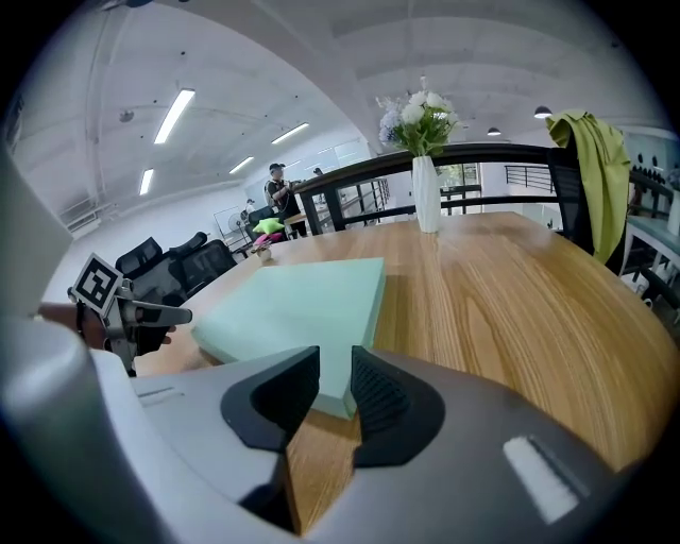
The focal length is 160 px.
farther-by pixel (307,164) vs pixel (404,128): 4.43 m
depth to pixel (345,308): 0.17 m
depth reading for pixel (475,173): 5.16 m
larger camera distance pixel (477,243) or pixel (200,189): pixel (200,189)
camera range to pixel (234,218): 5.31 m
